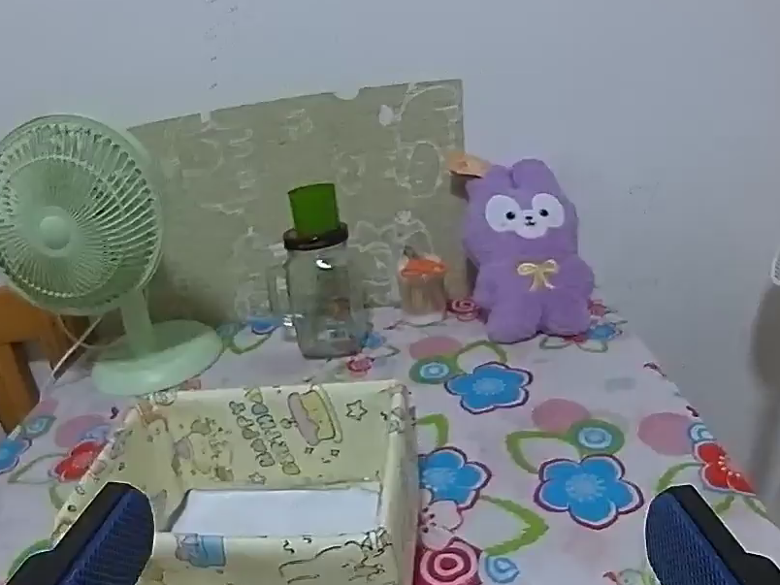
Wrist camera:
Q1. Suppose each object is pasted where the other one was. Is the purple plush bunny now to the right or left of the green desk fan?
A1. Left

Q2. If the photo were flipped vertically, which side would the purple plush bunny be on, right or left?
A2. Right

